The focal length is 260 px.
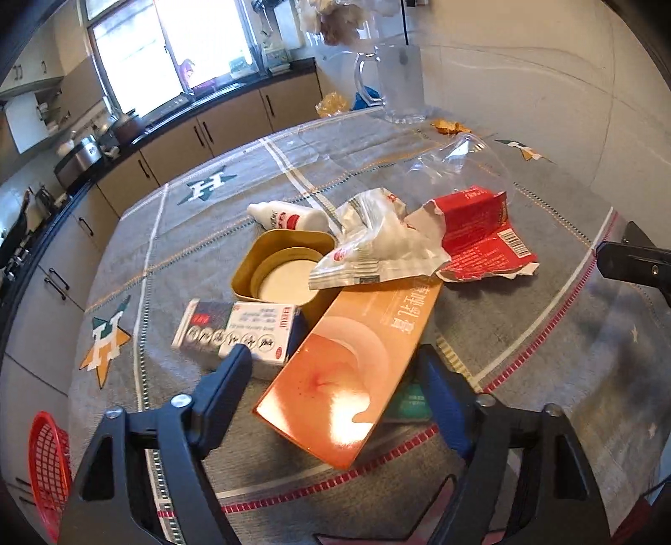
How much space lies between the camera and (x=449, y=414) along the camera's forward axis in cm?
7.4

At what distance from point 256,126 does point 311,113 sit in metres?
0.324

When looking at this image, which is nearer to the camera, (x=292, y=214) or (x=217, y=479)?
(x=217, y=479)

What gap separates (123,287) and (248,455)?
252mm

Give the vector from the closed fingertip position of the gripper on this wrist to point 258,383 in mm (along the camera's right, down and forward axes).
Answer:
(-46, 30, 13)

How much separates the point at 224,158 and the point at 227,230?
25.7cm

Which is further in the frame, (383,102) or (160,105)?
(160,105)

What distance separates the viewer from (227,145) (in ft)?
3.962

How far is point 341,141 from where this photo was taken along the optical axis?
1.174 feet

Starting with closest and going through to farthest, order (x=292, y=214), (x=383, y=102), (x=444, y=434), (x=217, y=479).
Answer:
(x=444, y=434)
(x=217, y=479)
(x=292, y=214)
(x=383, y=102)

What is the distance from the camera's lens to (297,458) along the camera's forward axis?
11.2 centimetres

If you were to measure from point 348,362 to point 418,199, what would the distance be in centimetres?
18.6

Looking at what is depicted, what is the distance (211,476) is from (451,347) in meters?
0.165

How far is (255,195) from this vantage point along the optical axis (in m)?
0.290

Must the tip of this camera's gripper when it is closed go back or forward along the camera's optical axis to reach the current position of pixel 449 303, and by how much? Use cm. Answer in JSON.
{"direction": "forward", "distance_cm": 2.7}

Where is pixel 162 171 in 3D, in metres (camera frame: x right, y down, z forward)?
(-0.969, -0.603, 1.122)

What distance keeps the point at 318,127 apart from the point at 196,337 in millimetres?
436

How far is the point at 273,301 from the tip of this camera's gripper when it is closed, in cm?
6.6

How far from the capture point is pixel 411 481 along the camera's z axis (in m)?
0.095

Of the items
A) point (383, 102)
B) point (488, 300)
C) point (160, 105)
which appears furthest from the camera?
point (160, 105)

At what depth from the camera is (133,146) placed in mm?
945

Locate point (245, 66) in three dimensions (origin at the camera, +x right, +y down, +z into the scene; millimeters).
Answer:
(-629, -1508, 1283)

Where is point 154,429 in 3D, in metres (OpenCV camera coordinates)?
(-0.056, 0.047, 0.056)

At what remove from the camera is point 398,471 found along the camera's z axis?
10.0cm

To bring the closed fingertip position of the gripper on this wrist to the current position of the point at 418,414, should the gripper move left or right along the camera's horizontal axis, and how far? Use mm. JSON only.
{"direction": "right", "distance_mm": 40}

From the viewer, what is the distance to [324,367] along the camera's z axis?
104 mm
